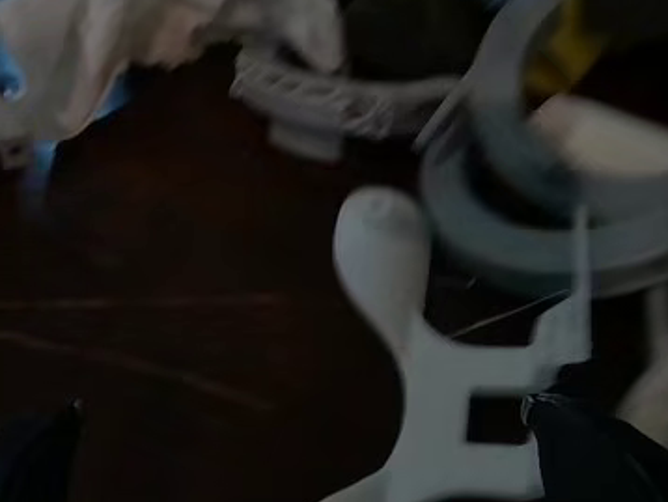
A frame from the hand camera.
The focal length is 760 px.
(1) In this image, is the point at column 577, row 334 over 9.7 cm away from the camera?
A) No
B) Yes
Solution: B)
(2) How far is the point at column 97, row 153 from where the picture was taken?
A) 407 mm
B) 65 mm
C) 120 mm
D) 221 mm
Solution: D)
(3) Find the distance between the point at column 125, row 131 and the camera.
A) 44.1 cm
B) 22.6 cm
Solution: B)
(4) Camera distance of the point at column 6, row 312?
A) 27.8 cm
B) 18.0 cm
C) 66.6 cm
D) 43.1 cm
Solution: B)
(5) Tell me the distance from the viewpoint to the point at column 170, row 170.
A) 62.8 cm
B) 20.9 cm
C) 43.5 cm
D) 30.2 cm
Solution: B)
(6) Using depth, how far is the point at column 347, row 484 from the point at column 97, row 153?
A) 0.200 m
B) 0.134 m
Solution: B)
